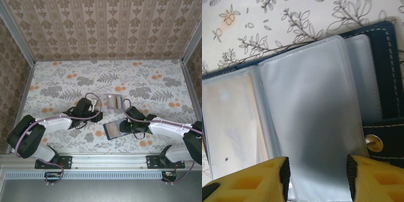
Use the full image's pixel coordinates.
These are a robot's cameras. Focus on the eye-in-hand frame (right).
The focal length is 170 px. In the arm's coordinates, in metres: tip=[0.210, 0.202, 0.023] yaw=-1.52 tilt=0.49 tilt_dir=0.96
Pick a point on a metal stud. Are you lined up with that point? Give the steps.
Metal stud: at (373, 143)
Where the gripper would land: (322, 159)
Offset right in the picture ≈ 0.029 m
Offset up in the picture ≈ 0.016 m
Picture right, in the arm's axes = (cos(yaw), sin(yaw)) = (cos(-1.52), sin(-1.52)) = (0.051, -0.999)
Picture up, in the arm's axes = (-sin(yaw), cos(yaw)) = (0.999, 0.051)
Move = offset right × picture right + offset up × picture up = 0.029 × (0.051, -0.999) + 0.016 × (0.999, 0.051) = (0.017, -0.028) m
New position = tip + move = (0.210, 0.202) + (0.017, -0.028) = (0.227, 0.174) m
Length of the move = √(0.017² + (-0.028)²) = 0.033 m
Lined up (within 0.02 m)? 0.033 ≥ 0.02, so no
